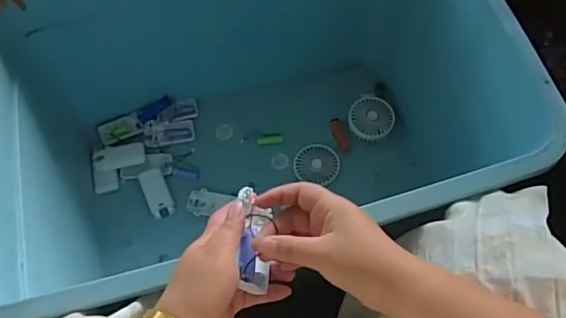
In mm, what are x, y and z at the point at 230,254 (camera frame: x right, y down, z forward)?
(-42, 79, 428)

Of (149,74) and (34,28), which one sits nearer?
(34,28)

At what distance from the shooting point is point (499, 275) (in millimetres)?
423

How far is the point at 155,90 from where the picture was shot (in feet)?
3.315

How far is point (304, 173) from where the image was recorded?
3.148 feet

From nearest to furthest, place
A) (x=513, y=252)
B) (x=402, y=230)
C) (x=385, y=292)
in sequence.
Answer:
(x=385, y=292)
(x=513, y=252)
(x=402, y=230)

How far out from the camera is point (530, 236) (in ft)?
1.450

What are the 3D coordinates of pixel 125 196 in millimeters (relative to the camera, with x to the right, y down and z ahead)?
(-283, 69, 951)

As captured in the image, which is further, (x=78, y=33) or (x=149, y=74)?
(x=149, y=74)

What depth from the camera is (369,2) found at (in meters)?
0.891

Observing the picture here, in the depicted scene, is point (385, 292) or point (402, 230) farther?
point (402, 230)

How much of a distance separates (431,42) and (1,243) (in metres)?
0.659

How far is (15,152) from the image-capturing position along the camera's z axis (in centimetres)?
72.2

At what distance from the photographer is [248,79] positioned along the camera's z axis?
104.9 centimetres

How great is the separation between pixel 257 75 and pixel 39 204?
0.483 metres

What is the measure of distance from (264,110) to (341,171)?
0.197m

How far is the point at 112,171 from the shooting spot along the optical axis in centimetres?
95.8

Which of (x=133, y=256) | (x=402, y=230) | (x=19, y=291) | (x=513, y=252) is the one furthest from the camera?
(x=133, y=256)

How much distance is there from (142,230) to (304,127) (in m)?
0.351

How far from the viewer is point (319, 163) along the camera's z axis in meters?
0.960

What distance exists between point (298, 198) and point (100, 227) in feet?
1.970

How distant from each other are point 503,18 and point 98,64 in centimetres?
67.4

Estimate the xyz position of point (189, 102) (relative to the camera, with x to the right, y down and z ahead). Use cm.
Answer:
(-18.1, -11.0, 102.9)
